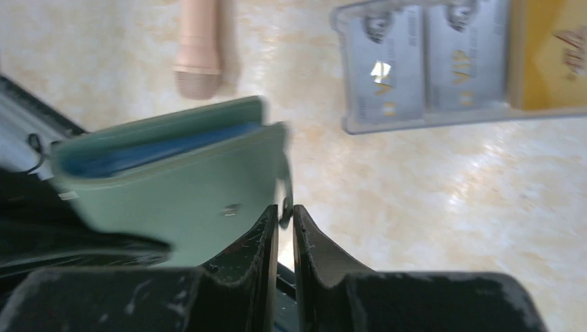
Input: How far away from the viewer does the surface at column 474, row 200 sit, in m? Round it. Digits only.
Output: 0.28
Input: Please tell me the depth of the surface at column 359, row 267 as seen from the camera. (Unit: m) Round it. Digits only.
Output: 0.08
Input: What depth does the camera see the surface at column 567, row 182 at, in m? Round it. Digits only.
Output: 0.24
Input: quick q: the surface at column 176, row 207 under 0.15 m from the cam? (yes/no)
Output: Yes
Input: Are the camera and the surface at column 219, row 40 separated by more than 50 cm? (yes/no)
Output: No
